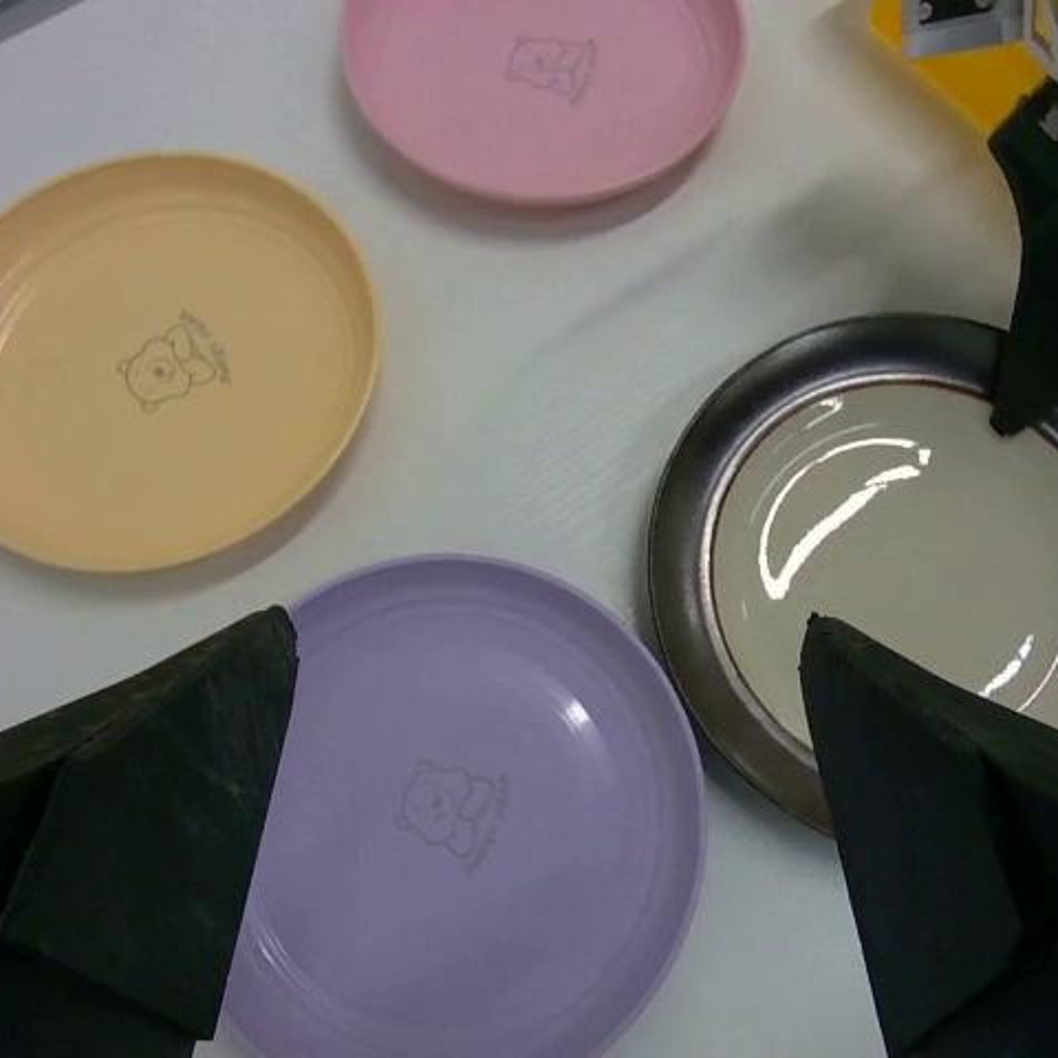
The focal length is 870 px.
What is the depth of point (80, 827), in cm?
8.4
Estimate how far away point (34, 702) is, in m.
0.346
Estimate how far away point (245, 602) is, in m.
0.360
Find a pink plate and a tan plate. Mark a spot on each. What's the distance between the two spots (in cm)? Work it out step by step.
Pink plate: at (523, 100), depth: about 43.2 cm
Tan plate: at (146, 353), depth: about 38.7 cm
Offset in the image plane: about 21.5 cm
Depth offset = 43.2 - 38.7 = 4.5 cm
Distance = sqrt(offset in the image plane^2 + depth offset^2) = sqrt(21.5^2 + 4.5^2) = 22.0 cm
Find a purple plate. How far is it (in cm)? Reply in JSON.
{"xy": [479, 869], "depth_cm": 33.0}
